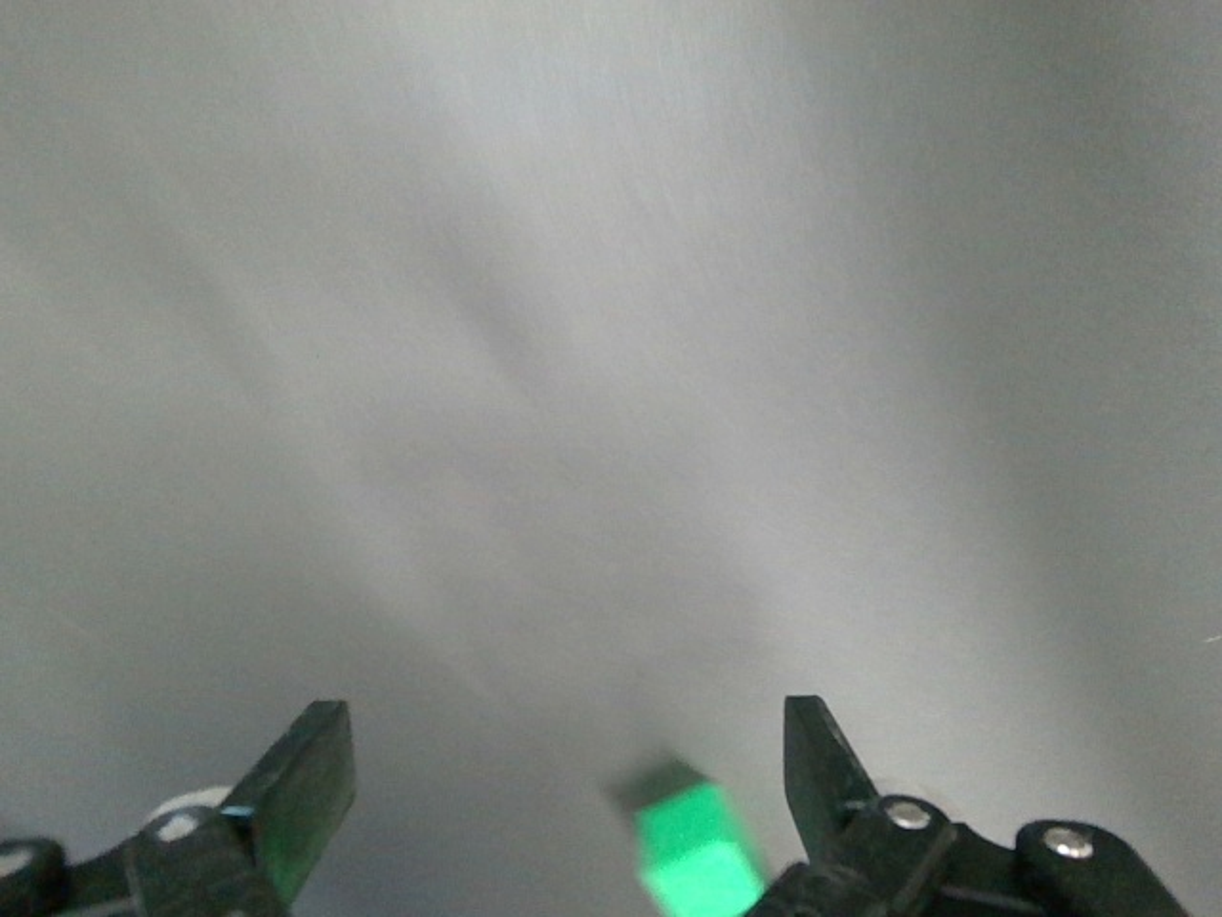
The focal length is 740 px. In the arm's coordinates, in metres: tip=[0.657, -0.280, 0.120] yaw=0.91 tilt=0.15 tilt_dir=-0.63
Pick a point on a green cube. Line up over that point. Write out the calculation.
Green cube: pixel (697, 854)
Spot straight below the gripper: (588, 550)
Error right in the image ≈ 0.040 m
Error up in the image ≈ -0.117 m
Image right, in the arm's axes = (cos(yaw), sin(yaw)) = (cos(0.91), sin(0.91)) = (0.614, 0.790)
Image up, in the arm's axes = (-sin(yaw), cos(yaw)) = (-0.790, 0.614)
Move = error right · image right + error up · image up = 0.040 · (0.614, 0.790) + (-0.117) · (-0.790, 0.614) = (0.117, -0.040) m
Goal = tip + move = (0.657, -0.280) + (0.117, -0.040) = (0.774, -0.320) m
Distance to move = √(0.117² + (-0.040)²) = 0.124 m
Lined up before the move (within 0.02 m)? 0.124 ≥ 0.02, so no
